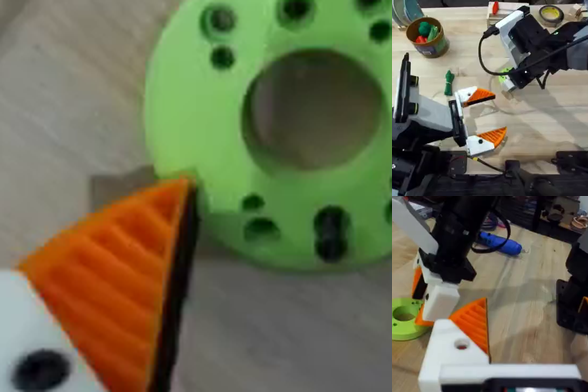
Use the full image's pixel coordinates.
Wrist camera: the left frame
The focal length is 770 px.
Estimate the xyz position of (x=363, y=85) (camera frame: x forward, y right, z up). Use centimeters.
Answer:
(20.7, 4.6, 3.0)

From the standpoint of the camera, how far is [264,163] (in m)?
0.20

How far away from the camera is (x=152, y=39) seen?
21.1cm

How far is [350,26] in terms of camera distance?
0.606ft

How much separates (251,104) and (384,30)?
1.68 inches

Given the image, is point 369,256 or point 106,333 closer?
point 106,333

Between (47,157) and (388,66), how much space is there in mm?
100

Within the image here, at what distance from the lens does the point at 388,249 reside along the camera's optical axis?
0.20m

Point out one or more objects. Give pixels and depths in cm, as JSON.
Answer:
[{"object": "green disc", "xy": [317, 106], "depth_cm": 21.0}]

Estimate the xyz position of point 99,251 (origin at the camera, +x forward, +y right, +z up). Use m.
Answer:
(0.171, -0.020, -0.012)

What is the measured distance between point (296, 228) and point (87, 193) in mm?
64

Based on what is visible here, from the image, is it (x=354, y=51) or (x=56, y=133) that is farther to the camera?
(x=56, y=133)

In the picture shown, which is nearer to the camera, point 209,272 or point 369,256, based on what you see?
point 369,256

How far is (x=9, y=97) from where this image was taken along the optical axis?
222 millimetres

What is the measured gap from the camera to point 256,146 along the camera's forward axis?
0.680ft

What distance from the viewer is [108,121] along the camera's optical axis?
221 mm

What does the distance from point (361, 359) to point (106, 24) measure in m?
0.13

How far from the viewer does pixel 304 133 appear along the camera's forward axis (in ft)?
0.70
